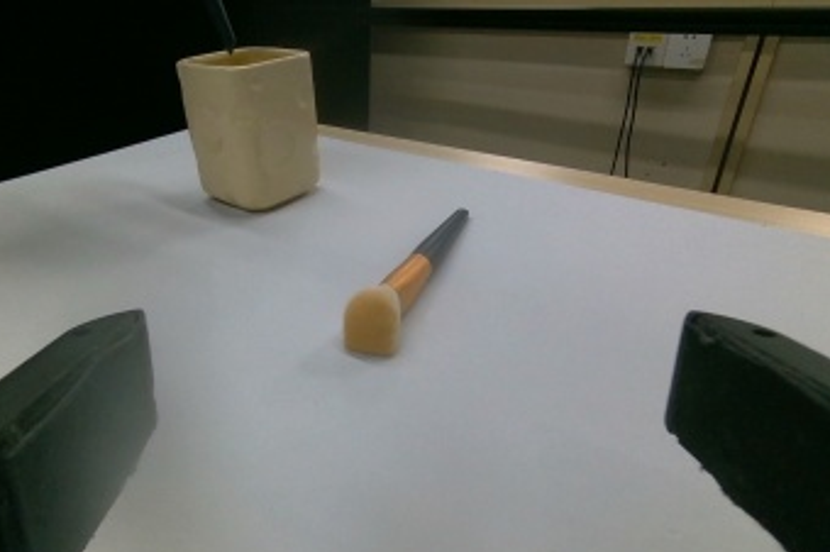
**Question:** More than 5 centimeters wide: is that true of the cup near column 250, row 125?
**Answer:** Yes.

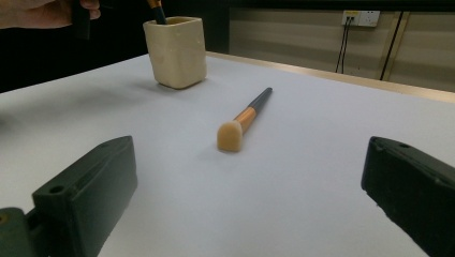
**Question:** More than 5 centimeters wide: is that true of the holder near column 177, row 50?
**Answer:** Yes.

